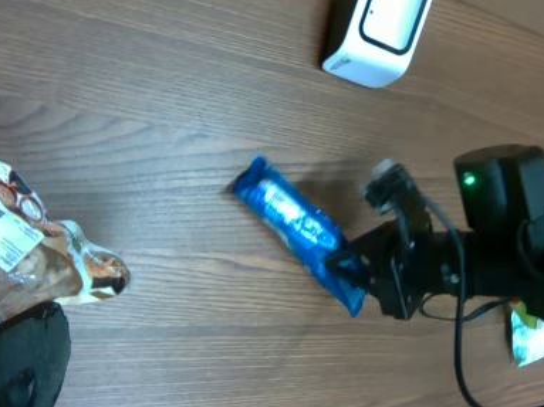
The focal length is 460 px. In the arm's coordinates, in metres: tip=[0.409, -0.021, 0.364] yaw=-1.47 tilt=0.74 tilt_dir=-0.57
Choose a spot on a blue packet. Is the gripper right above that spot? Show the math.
Blue packet: pixel (307, 229)
Where the gripper would land: (101, 236)
Gap right in the image ≈ 0.187 m
Gap up in the image ≈ 0.007 m
Image right, in the arm's axes = (cos(yaw), sin(yaw)) = (cos(-1.47), sin(-1.47)) = (0.101, -0.995)
Image up, in the arm's axes = (-sin(yaw), cos(yaw)) = (0.995, 0.101)
Move = gap right * image right + gap up * image up = 0.187 * (0.101, -0.995) + 0.007 * (0.995, 0.101) = (0.026, -0.185) m
Goal = tip + move = (0.409, -0.021) + (0.026, -0.185) = (0.435, -0.206) m
Length of the move = sqrt(0.026^2 + (-0.185)^2) = 0.187 m
Lined up (within 0.02 m)? 0.187 >= 0.02, so no
